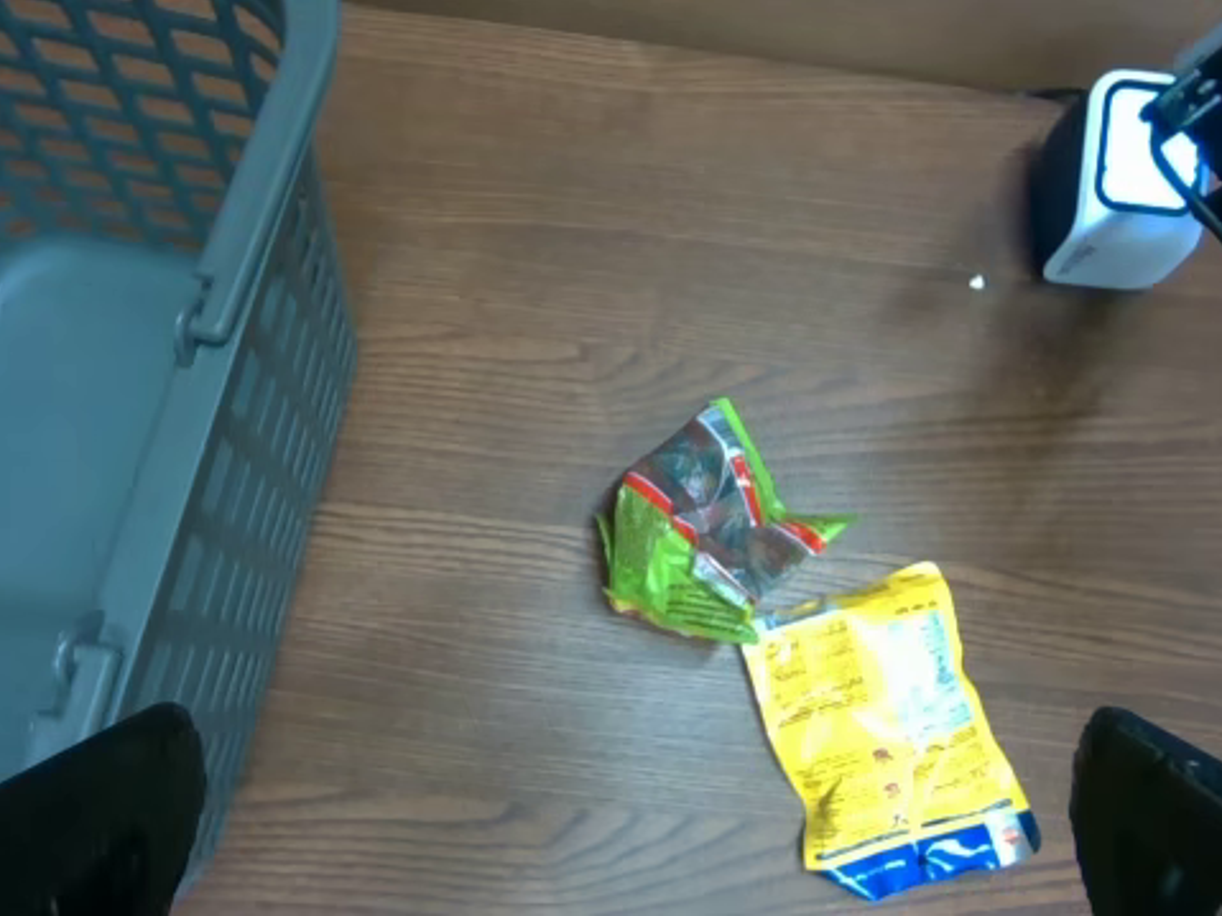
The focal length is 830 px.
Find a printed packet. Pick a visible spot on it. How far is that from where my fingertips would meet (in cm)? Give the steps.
Where the fingertips would meet: pixel (618, 752), depth: about 9.5 cm
Printed packet: pixel (891, 759), depth: about 47.8 cm
Forward = object depth - fingertip depth = 47.8 - 9.5 = 38.3 cm
Right of the fingertips: about 15.4 cm
Down from the fingertips: about 14.0 cm
Total distance = sqrt(forward^2 + right^2 + down^2) = sqrt(38.3^2 + 15.4^2 + 14.0^2) = 43.6 cm
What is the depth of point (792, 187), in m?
0.60
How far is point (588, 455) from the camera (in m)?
0.53
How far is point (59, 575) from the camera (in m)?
0.46
